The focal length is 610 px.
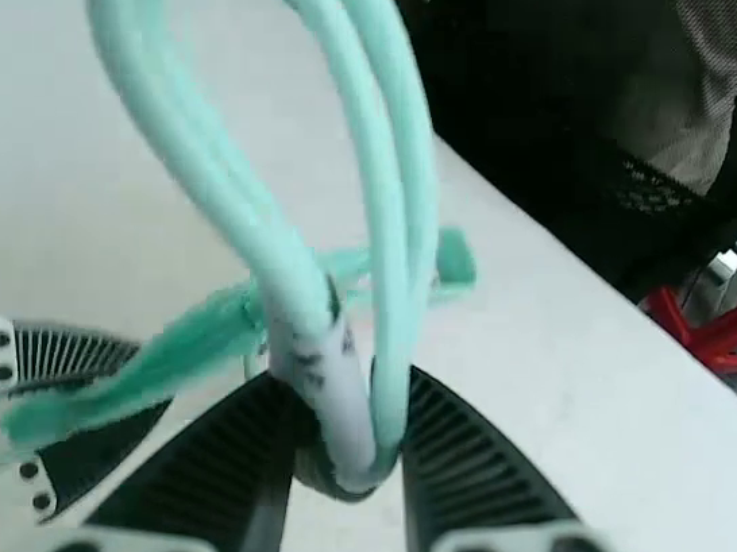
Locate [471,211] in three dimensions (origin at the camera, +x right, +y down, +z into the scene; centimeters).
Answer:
(8.5, -5.3, 50.0)

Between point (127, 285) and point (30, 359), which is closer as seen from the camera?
point (30, 359)

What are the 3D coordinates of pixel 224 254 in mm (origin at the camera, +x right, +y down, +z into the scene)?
(-99, -15, 419)

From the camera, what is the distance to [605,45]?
583 mm

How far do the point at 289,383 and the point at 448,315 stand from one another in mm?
346

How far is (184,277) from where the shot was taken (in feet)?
1.323

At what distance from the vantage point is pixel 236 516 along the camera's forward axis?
0.087 meters

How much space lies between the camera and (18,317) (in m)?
0.361

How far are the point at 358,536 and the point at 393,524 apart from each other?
0.95 inches

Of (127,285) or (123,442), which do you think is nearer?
(123,442)

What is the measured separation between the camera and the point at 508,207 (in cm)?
51.4

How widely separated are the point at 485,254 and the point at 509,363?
0.090 meters

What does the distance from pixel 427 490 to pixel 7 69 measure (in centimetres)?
45.8

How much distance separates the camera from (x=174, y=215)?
419 millimetres

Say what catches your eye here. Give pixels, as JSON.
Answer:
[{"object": "mint pouch", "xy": [388, 215]}]

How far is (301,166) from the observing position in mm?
468

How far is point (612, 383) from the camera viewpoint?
477mm

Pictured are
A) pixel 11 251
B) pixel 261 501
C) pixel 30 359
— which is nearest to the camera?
pixel 261 501
